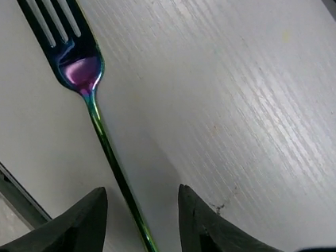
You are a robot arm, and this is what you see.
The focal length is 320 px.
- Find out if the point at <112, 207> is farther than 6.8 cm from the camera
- yes
